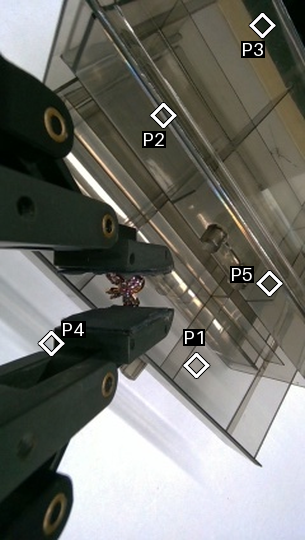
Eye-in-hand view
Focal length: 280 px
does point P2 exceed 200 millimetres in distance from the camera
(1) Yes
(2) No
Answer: 2
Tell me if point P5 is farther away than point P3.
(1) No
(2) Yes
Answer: 1
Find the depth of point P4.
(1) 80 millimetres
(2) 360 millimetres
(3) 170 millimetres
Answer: 3
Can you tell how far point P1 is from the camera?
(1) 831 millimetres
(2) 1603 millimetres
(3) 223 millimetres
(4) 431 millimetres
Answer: 3
